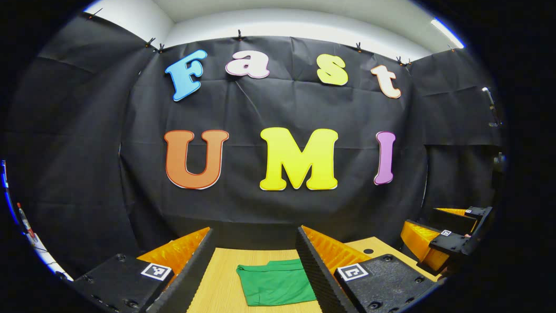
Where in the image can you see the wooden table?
[219,306]

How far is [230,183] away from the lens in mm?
688

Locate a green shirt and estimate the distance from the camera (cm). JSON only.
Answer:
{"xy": [275, 284], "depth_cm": 42.7}

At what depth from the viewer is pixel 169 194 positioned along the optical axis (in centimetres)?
64.5

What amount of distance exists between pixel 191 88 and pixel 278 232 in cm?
88.3

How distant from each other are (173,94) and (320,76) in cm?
74.2

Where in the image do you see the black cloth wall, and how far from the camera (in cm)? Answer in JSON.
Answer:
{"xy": [267, 201], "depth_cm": 70.6}

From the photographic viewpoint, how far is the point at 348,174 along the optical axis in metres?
0.756

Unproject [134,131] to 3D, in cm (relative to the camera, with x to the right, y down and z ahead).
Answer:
(-70.5, -14.9, 60.7)

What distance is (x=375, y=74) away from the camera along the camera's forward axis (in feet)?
2.667

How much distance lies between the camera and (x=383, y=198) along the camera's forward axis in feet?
2.547

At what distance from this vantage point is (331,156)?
74.3 centimetres

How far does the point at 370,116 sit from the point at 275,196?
675 mm

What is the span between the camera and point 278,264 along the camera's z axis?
56.6 cm

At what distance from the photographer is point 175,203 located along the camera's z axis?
648 mm

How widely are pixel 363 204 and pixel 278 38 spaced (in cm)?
110.9

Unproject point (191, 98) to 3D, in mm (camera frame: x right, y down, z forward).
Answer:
(-397, -317, 673)
